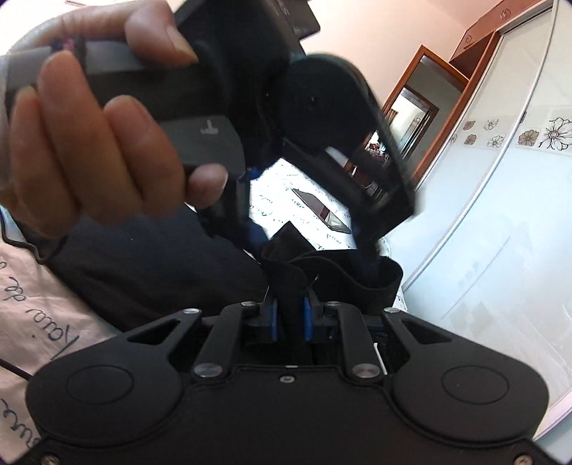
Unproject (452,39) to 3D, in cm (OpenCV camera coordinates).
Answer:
(181.9, -213.0, 194.2)

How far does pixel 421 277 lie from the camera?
887 millimetres

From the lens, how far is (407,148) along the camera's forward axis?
12.977 ft

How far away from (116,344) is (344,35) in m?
3.03

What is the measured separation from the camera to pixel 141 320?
0.17 metres

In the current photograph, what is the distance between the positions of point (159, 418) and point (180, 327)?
3.8 centimetres

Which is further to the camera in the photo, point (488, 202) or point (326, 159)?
point (488, 202)

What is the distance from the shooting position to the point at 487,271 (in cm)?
55.6

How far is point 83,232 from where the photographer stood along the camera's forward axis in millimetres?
188

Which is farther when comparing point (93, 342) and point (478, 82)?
point (478, 82)

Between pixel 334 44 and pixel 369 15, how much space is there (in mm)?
576

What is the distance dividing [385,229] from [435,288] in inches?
30.45

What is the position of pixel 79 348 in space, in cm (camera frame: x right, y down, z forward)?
(-13.8, 7.7, 12.2)

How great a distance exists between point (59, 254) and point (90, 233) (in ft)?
0.14

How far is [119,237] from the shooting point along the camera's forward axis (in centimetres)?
21.3

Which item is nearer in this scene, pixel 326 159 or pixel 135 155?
pixel 135 155

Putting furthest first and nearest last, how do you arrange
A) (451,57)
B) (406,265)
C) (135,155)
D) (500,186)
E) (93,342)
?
1. (451,57)
2. (406,265)
3. (500,186)
4. (93,342)
5. (135,155)

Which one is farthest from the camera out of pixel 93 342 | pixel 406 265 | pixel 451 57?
pixel 451 57

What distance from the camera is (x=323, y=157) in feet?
0.45

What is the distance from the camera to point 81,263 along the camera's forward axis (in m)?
0.16

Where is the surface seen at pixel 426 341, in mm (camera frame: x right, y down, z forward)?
(44, 35, 71)

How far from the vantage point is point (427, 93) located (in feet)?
8.66

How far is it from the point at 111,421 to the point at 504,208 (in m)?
0.88
